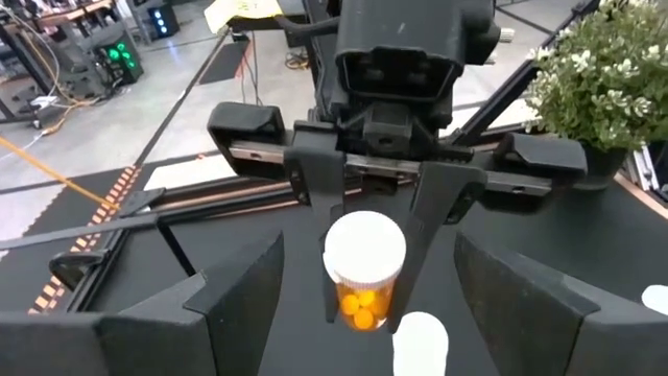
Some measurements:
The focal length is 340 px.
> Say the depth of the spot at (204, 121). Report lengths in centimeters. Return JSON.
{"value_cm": 291.5}
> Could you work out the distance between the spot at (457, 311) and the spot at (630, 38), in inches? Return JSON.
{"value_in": 12.2}
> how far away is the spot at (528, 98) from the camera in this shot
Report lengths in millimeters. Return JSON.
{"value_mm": 402}
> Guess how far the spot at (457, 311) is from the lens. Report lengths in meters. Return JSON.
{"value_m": 0.345}
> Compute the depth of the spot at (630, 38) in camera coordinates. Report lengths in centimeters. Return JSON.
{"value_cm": 31.6}
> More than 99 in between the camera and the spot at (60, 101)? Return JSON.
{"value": true}
